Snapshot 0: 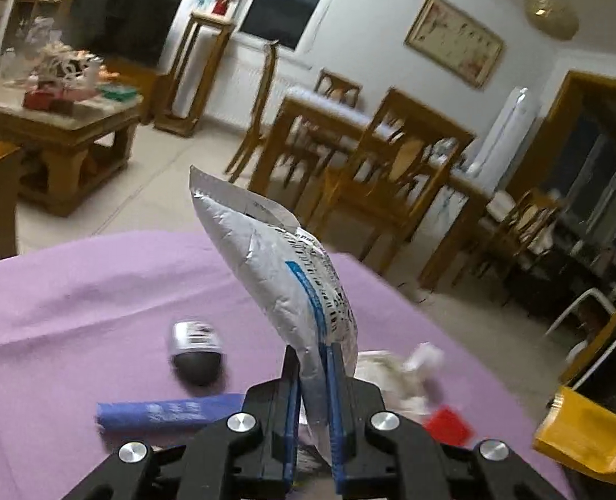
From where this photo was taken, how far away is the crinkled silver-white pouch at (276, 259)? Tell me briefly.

Around 0.4 feet.

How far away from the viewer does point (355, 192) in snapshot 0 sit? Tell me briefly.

Somewhere near 5.6 feet.

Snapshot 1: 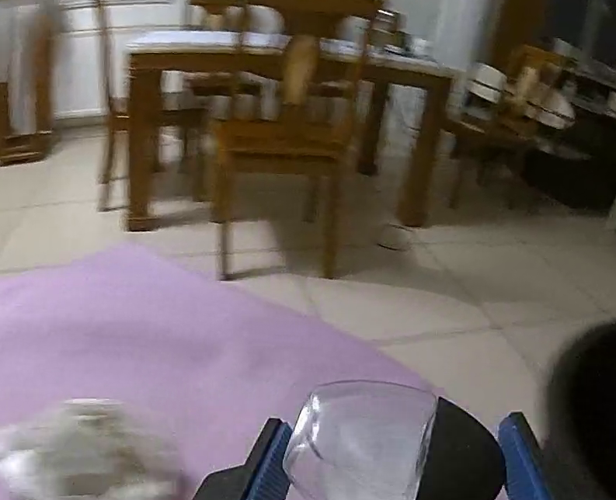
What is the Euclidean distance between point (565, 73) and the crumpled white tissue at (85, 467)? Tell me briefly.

Around 13.5 feet, point to point.

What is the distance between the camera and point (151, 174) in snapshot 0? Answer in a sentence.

I'd estimate 6.8 feet.

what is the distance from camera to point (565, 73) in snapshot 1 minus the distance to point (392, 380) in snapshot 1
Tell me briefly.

10.0 feet, approximately.

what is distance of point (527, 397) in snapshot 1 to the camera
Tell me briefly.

Somewhere near 4.3 feet.

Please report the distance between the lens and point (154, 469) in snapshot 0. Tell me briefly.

Close to 0.2 feet.

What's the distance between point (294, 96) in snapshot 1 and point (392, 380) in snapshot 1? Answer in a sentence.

I get 4.3 feet.

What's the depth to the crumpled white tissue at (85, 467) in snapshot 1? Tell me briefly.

Looks like 0.6 feet.

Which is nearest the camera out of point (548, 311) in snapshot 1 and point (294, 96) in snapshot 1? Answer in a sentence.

Point (294, 96) in snapshot 1 is in front.

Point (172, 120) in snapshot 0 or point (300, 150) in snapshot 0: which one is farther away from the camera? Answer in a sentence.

That's point (172, 120) in snapshot 0.

